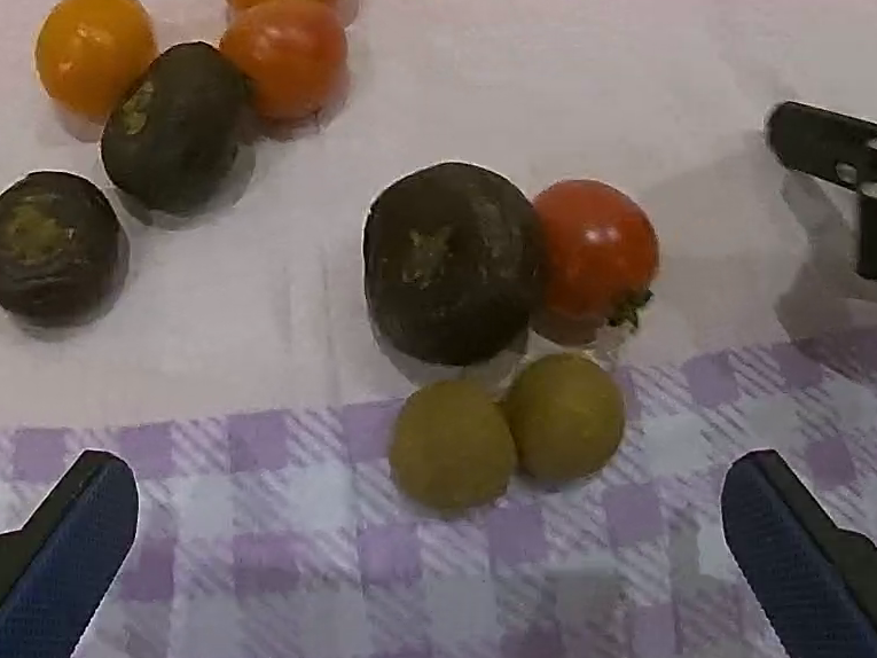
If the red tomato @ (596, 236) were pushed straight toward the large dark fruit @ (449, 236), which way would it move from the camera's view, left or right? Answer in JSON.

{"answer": "left"}

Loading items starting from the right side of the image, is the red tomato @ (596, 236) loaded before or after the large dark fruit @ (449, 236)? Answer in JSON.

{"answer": "before"}

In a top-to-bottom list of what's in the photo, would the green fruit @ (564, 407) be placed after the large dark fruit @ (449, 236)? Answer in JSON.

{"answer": "yes"}

